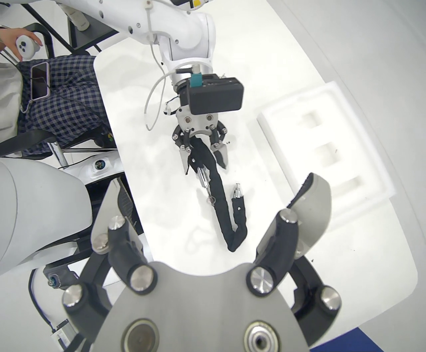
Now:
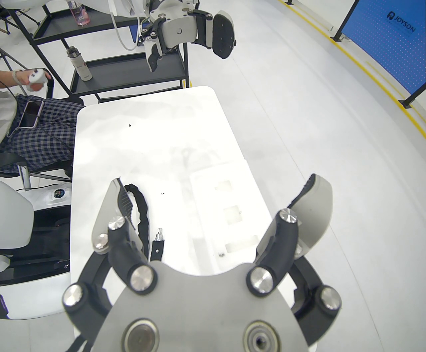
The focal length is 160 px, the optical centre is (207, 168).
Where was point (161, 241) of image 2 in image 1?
[241, 197]
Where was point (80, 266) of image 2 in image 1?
[157, 236]
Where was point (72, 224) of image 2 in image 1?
[133, 194]
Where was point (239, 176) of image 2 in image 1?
[327, 103]
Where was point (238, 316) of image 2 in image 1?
on the gripper
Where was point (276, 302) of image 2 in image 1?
on the gripper
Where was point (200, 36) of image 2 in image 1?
out of view
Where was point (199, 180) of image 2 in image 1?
[275, 117]
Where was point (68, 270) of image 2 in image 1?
hidden
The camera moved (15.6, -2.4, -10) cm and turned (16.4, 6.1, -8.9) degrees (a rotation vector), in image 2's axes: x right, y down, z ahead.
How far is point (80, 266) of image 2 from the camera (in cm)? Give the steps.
Same point in image 1: (157, 236)
Lens distortion: too large to triangulate
Estimated depth ~ 41.8 cm
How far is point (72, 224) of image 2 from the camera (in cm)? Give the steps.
Same point in image 1: (133, 194)
Lens distortion: too large to triangulate
Estimated depth ~ 46.4 cm
